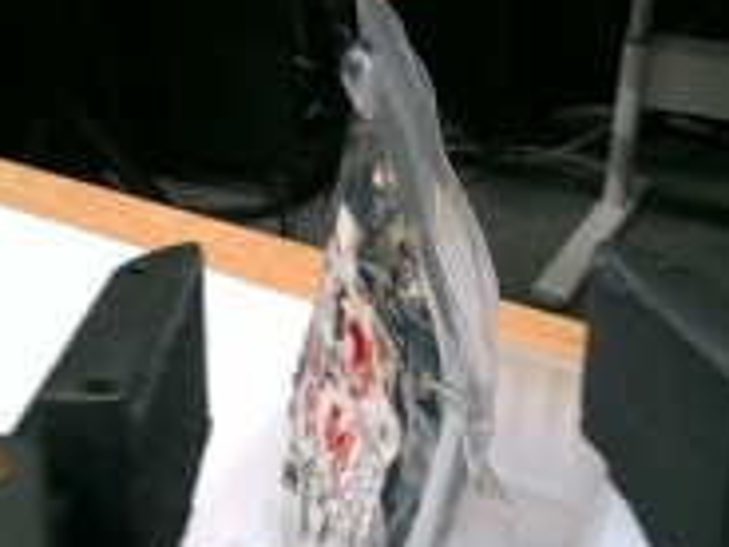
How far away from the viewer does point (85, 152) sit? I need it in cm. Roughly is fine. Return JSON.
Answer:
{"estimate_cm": 170}
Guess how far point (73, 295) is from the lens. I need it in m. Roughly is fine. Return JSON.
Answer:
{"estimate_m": 0.53}
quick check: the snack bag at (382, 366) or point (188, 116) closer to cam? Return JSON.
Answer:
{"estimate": "snack bag at (382, 366)"}
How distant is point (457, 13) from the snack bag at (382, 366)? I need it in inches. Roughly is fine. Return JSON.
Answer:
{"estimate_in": 69}
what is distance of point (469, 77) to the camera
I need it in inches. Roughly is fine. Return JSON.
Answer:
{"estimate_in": 75}
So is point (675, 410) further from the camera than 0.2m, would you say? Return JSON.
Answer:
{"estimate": false}
